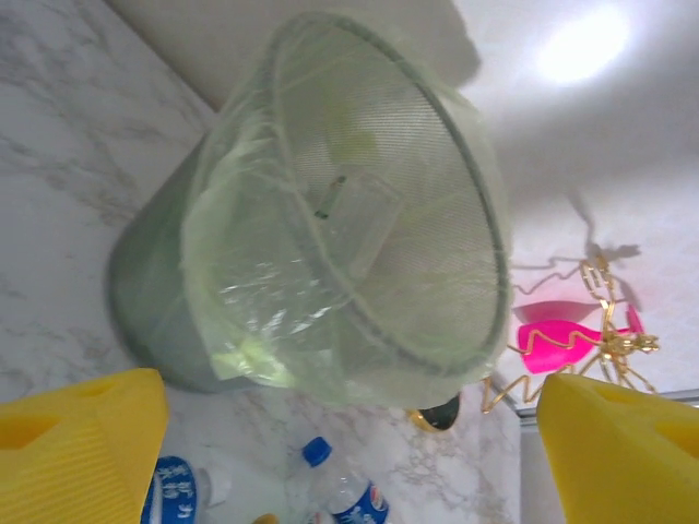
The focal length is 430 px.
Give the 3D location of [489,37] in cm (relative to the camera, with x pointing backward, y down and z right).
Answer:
(-43.6, -22.9, 14.6)

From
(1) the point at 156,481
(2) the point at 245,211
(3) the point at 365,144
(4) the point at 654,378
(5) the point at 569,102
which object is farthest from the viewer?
(4) the point at 654,378

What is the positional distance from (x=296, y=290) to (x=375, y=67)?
0.729 feet

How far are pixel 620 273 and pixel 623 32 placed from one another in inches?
13.57

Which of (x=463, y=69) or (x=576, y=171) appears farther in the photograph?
(x=576, y=171)

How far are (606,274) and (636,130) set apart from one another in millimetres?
235

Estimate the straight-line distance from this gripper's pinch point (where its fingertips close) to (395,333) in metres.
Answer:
0.129

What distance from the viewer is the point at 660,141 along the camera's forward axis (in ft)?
1.531

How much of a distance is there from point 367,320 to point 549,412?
12.2cm

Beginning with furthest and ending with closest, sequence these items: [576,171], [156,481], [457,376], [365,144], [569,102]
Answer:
[576,171] → [569,102] → [365,144] → [156,481] → [457,376]

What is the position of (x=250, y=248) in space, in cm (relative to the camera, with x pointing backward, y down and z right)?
(-20.6, -0.6, -4.7)

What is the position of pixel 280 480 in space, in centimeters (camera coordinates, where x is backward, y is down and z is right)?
(-46.3, 24.1, -7.4)

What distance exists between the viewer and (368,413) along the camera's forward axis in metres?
0.595

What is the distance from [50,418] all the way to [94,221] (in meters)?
0.395

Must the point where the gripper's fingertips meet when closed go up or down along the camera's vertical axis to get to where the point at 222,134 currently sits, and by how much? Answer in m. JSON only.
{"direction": "up", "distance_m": 0.093}

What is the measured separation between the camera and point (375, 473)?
567 millimetres

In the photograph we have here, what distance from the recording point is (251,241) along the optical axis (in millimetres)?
205

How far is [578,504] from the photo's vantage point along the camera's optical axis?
8.0 centimetres

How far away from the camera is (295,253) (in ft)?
0.636

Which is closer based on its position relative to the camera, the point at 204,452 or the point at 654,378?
the point at 204,452

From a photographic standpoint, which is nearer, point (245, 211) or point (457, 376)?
point (245, 211)

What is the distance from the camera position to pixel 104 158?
43.5cm

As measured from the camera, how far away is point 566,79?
1.461ft

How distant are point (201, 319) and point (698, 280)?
0.660 metres

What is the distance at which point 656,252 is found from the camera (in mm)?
574

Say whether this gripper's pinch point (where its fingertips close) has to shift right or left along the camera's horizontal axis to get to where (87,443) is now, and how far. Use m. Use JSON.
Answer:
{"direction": "left", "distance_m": 0.044}

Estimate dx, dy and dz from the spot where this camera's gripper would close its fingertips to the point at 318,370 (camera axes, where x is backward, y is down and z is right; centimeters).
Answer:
(-11.2, 2.4, -1.5)
